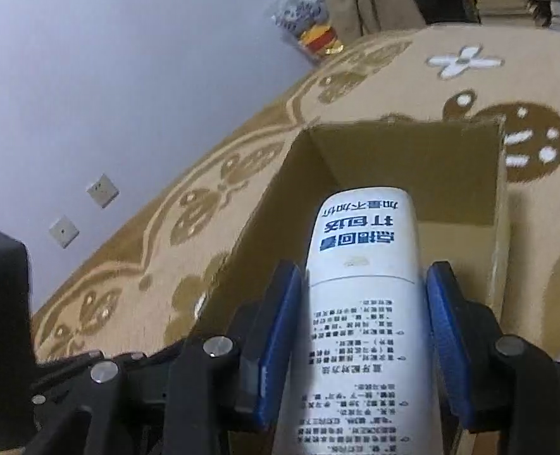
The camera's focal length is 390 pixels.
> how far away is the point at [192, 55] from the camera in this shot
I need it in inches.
46.6 inches.
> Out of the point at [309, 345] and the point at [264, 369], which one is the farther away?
The point at [309, 345].
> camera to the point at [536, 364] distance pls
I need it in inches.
2.5 inches.
